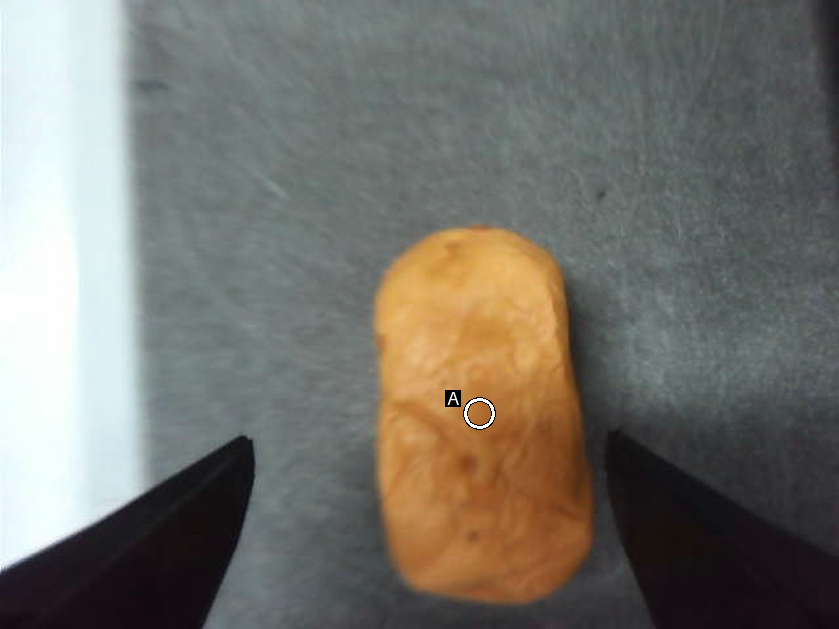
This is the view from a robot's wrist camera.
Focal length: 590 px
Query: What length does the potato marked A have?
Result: That's around 8.4 cm.
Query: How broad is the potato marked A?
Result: The potato marked A: about 4.6 cm.
